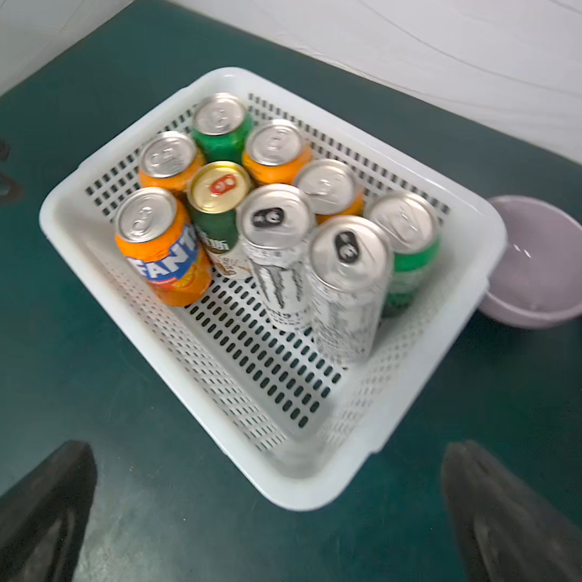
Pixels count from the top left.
How far is the white perforated plastic basket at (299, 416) displaced sideways from the gripper fingers?
A) right: 0.03 m
B) left: 0.03 m
A) right: 0.03 m
What left-right and up-down translation of the end effector aligns it with the bright green can at (223, 121), leaving depth alone?
A) left: 0.04 m, then down: 0.04 m
B) right: 0.04 m, then up: 0.04 m
C) right: 0.04 m, then down: 0.04 m
D) left: 0.04 m, then up: 0.04 m
D) left: 0.04 m, then up: 0.04 m
In the left-right direction, how far is the outer Monster can at (277, 221) from the fingers?
right: 0.01 m
